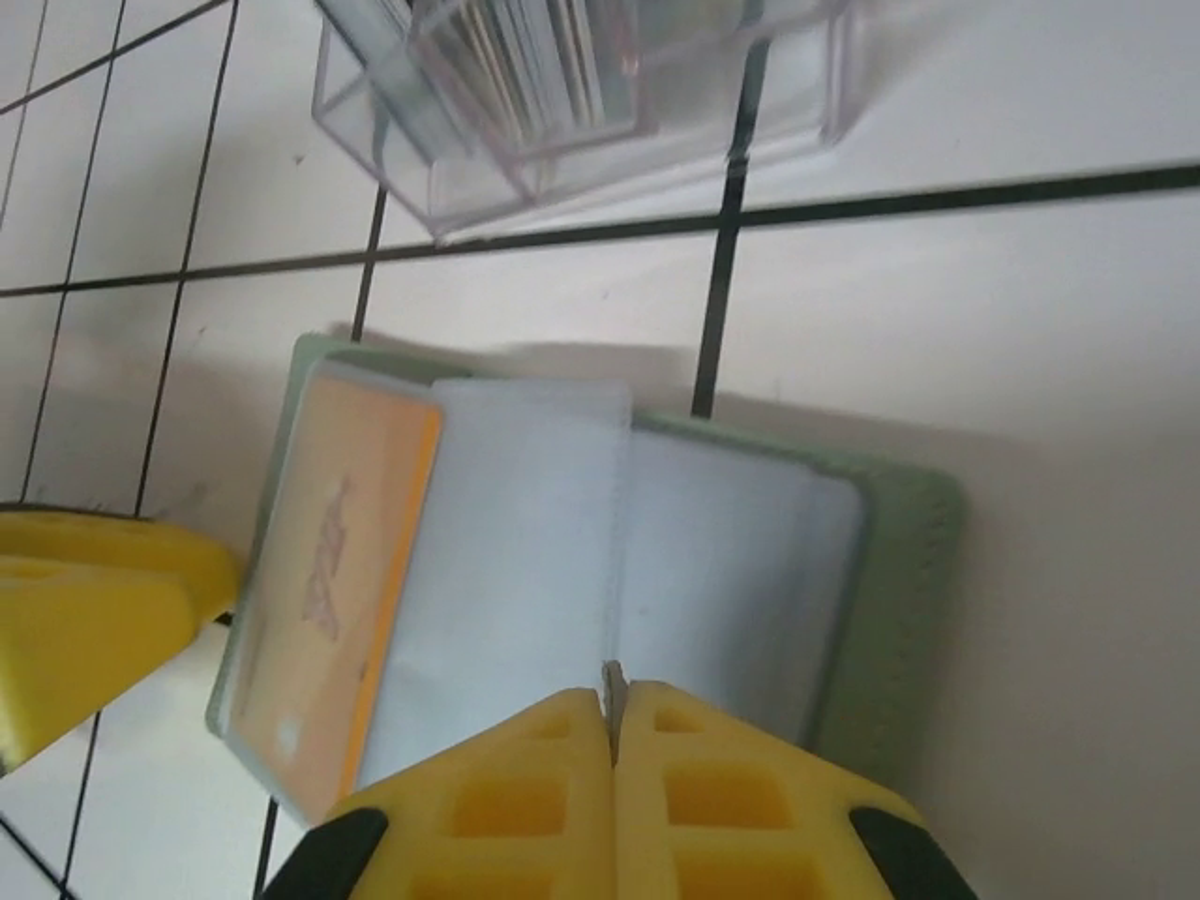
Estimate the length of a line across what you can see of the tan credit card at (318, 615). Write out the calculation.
Physical size: about 8.3 cm
Edge pixels: (278, 783), (376, 381)
Apparent size = sqrt((376 - 278)^2 + (783 - 381)^2) = 414 px
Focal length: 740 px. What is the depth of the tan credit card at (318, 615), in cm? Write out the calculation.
Distance from the camera = focal length * physical size / apparent size = 740 * 8.3 / 414 = 14.8 cm
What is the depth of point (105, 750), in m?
0.229
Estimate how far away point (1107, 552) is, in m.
0.092
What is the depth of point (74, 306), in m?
0.295
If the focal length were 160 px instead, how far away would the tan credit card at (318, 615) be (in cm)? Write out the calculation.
Distance from the camera = focal length * physical size / apparent size = 160 * 8.3 / 414 = 3.2 cm
